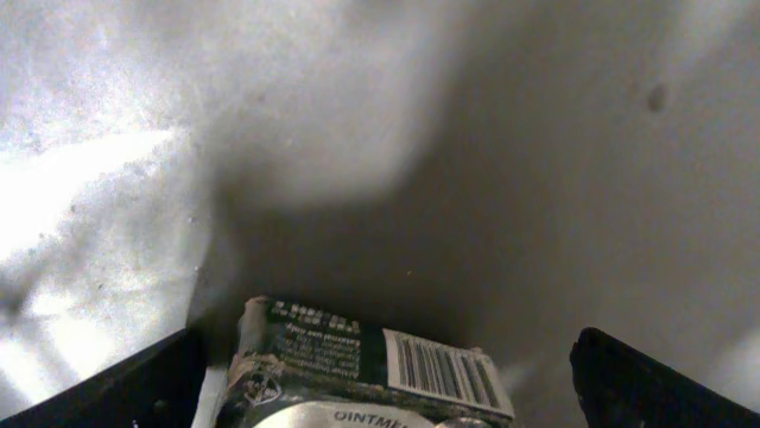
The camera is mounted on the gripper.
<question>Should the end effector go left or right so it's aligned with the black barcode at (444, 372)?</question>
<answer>I'd say right.</answer>
